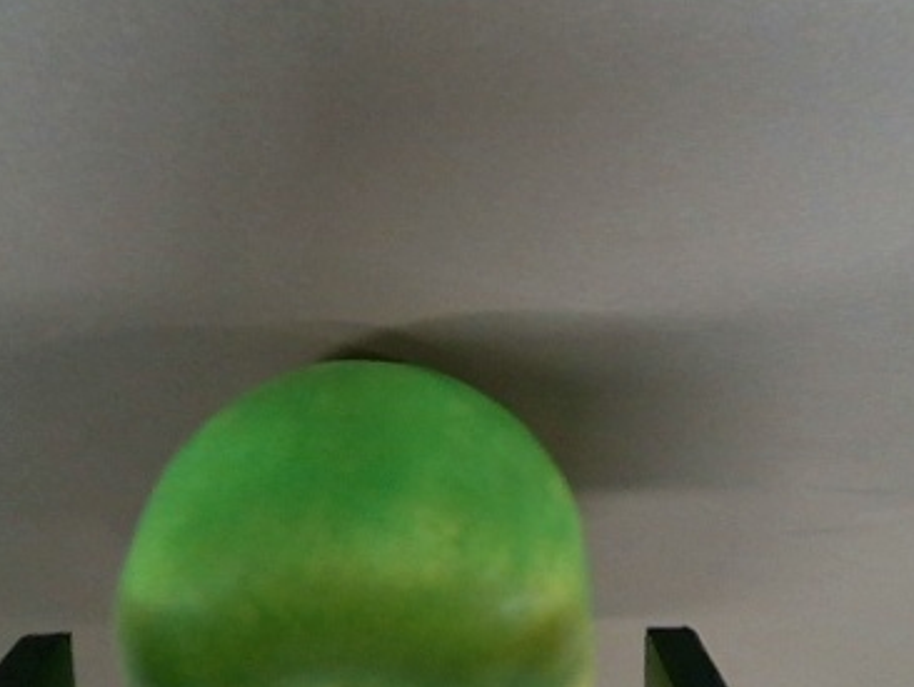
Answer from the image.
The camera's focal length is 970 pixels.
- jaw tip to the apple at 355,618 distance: 2.3 centimetres.
